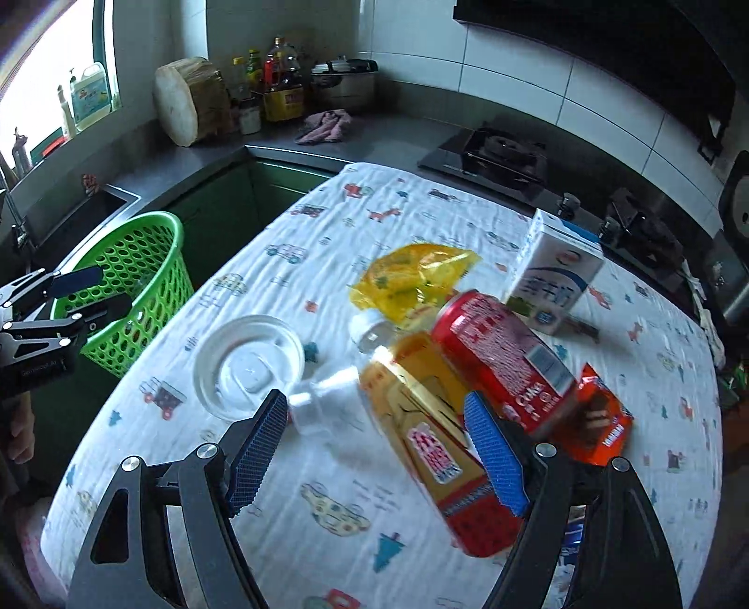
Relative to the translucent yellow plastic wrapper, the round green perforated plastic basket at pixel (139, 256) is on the left in the image.
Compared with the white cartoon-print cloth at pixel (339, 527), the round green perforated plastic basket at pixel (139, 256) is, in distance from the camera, farther.
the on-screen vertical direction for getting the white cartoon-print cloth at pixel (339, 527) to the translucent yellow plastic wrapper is up
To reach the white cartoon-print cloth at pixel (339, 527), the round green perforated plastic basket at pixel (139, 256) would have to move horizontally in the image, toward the right.
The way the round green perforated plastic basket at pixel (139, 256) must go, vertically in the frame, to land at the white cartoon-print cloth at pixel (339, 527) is down.
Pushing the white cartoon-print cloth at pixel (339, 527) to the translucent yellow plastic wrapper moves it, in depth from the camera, farther
